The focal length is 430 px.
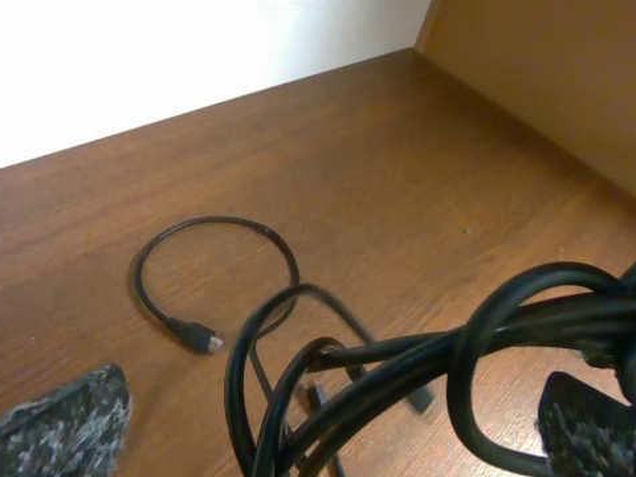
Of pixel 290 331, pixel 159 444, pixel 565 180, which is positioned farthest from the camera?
pixel 565 180

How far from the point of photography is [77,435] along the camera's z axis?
3.08 inches

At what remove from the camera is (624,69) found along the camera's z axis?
2.147 feet

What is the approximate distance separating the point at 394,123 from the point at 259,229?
1.085 ft

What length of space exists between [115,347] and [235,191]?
22.2cm

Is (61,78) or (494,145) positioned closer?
(61,78)

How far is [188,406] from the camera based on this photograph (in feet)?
1.162

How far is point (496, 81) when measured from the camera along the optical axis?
815mm

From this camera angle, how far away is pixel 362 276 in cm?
47.8

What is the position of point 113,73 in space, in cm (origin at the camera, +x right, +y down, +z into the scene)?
(-22.7, -18.4, 49.0)

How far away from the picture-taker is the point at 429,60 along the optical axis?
2.897 ft

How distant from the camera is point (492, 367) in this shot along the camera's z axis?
17.11 inches

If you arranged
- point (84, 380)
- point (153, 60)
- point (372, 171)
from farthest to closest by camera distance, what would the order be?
point (372, 171), point (153, 60), point (84, 380)

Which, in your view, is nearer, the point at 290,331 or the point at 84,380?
the point at 84,380

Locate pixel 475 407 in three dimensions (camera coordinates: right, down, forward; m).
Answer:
(0.151, 0.162, 0.403)

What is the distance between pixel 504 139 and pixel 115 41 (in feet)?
1.997

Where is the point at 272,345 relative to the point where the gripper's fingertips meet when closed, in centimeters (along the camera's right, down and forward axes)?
(-4.7, 6.5, 30.9)

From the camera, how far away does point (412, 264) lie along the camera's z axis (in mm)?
504

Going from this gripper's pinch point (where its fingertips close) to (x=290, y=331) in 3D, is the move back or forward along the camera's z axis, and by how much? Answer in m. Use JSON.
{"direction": "forward", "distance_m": 0.321}

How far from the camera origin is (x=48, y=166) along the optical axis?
487mm

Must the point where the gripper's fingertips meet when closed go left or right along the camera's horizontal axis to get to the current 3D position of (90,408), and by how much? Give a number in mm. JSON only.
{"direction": "left", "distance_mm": 47}

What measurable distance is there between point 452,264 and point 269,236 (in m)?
0.223

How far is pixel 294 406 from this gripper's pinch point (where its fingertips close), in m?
0.297

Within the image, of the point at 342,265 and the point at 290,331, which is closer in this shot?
the point at 290,331

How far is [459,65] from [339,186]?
48.1 centimetres

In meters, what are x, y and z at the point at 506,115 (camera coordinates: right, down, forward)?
(0.360, -0.234, 0.798)

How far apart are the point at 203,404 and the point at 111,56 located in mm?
377
